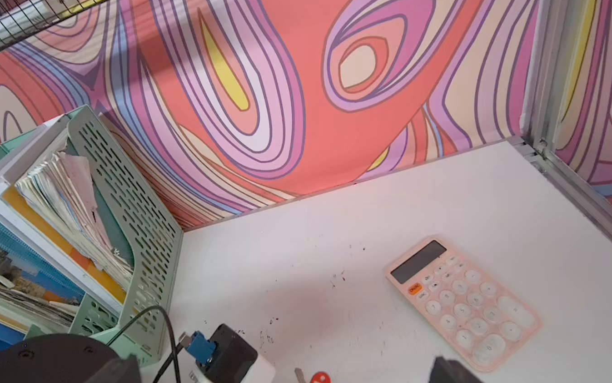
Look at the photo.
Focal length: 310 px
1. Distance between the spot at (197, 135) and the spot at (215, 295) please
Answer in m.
Around 0.265 m.
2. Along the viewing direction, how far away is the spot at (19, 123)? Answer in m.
Around 0.529 m.
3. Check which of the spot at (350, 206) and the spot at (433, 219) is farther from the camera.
The spot at (350, 206).
